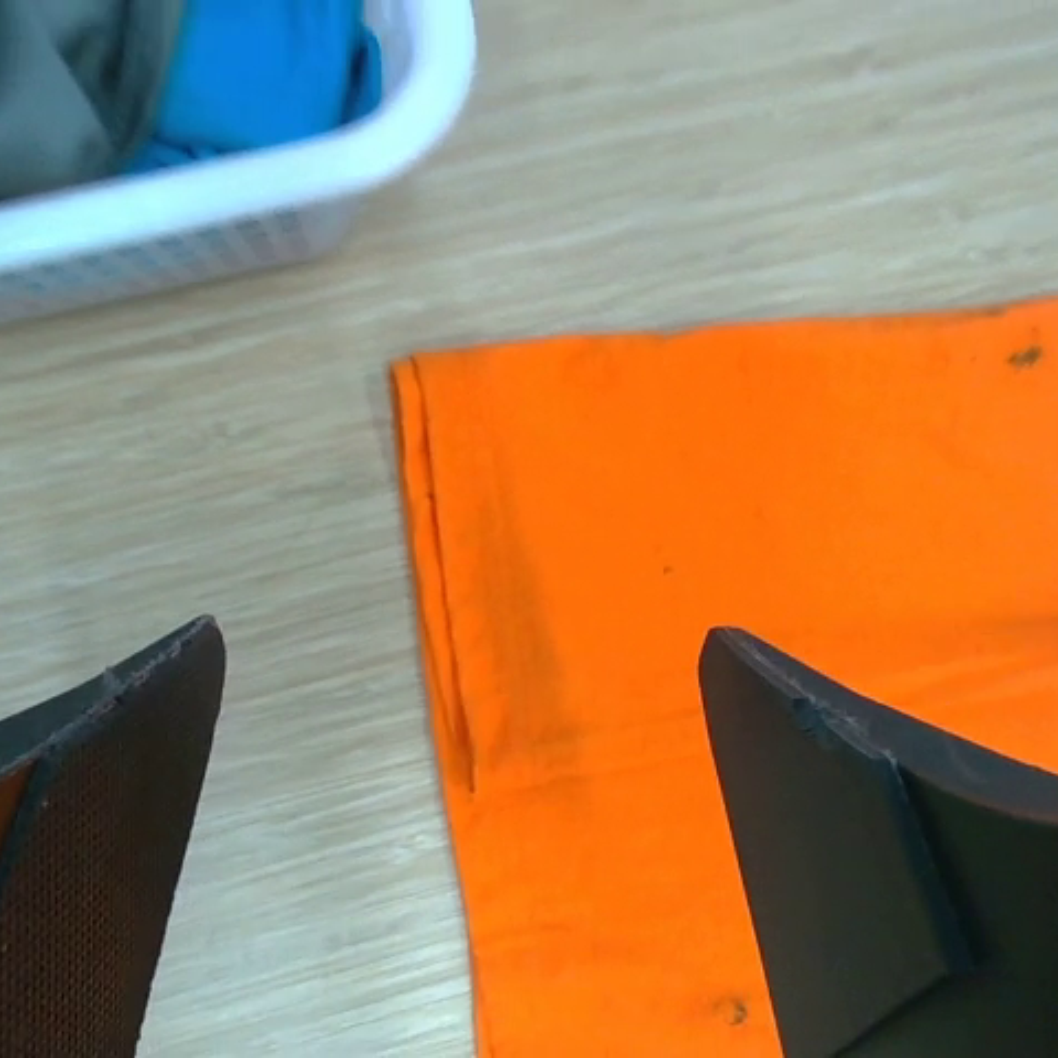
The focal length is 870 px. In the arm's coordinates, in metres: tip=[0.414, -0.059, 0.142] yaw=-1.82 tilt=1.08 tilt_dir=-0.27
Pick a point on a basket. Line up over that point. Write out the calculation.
Basket: pixel (113, 241)
Where the gripper would land: (465, 671)
Gap right in the picture ≈ -0.074 m
Gap up in the picture ≈ 0.085 m
Picture right, in the arm's axes = (cos(yaw), sin(yaw)) = (cos(-1.82), sin(-1.82)) = (-0.247, -0.969)
Picture up, in the arm's axes = (-sin(yaw), cos(yaw)) = (0.969, -0.247)
Move = gap right × picture right + gap up × picture up = -0.074 × (-0.247, -0.969) + 0.085 × (0.969, -0.247) = (0.101, 0.051) m
Target = tip + move = (0.414, -0.059) + (0.101, 0.051) = (0.515, -0.008) m
Distance to move = √(0.101² + 0.051²) = 0.113 m
Already lined up (within 0.02 m)? 0.113 ≥ 0.02, so no
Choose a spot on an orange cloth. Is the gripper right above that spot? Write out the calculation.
Orange cloth: pixel (940, 505)
Where the gripper would land: (465, 671)
Gap right in the picture ≈ 0.158 m
Gap up in the picture ≈ 0.053 m
Picture right, in the arm's axes = (cos(yaw), sin(yaw)) = (cos(-1.82), sin(-1.82)) = (-0.247, -0.969)
Picture up, in the arm's axes = (-sin(yaw), cos(yaw)) = (0.969, -0.247)
Move = gap right × picture right + gap up × picture up = 0.158 × (-0.247, -0.969) + 0.053 × (0.969, -0.247) = (0.012, -0.166) m
Target = tip + move = (0.414, -0.059) + (0.012, -0.166) = (0.426, -0.225) m
Distance to move = √(0.012² + (-0.166)²) = 0.166 m
Lined up (within 0.02 m)? 0.166 ≥ 0.02, so no
